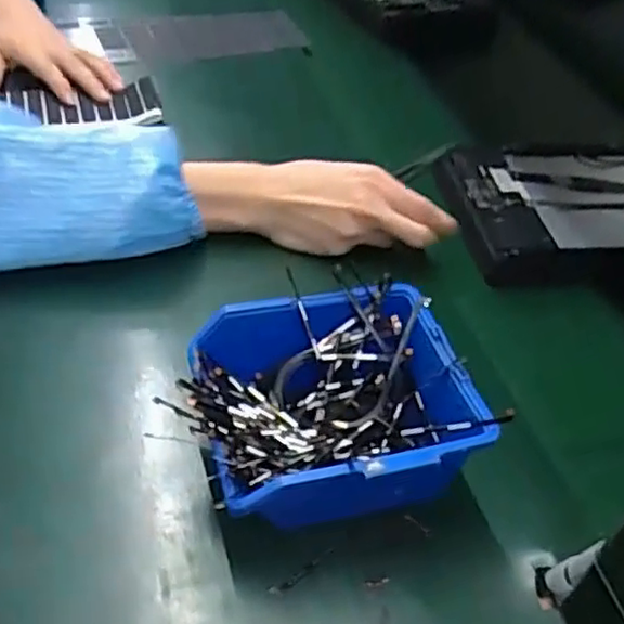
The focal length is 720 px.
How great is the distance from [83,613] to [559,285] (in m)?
0.38

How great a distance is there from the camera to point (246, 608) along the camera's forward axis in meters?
0.31

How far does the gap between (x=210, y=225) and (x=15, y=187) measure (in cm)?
12.2

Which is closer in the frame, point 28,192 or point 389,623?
point 389,623

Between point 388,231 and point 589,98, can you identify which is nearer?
point 388,231

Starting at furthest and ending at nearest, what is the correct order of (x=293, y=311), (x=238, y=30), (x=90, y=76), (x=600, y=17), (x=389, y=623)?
(x=600, y=17)
(x=238, y=30)
(x=90, y=76)
(x=293, y=311)
(x=389, y=623)

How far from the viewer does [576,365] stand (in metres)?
0.50

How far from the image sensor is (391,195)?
47.9cm

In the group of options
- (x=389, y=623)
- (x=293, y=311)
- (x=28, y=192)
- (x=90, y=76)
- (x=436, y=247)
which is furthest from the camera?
(x=90, y=76)

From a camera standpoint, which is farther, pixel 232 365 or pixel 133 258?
pixel 133 258

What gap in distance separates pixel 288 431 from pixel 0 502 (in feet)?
0.47

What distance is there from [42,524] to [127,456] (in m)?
0.05

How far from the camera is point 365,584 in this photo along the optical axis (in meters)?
0.32

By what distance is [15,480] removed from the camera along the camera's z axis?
35.7 cm

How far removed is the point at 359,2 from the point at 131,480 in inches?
26.40

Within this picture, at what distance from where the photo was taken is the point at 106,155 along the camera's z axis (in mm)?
454

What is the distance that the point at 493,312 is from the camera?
521 mm

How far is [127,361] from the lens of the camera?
1.390 ft

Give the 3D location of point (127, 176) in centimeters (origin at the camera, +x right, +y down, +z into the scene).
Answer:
(-11.2, -8.0, 45.1)

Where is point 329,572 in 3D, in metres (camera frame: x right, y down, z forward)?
(0.008, 0.123, 0.322)

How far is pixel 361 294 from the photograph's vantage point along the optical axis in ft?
1.25

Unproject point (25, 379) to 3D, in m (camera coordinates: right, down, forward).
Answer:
(-0.166, 0.041, 0.417)

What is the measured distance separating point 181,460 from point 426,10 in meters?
0.63
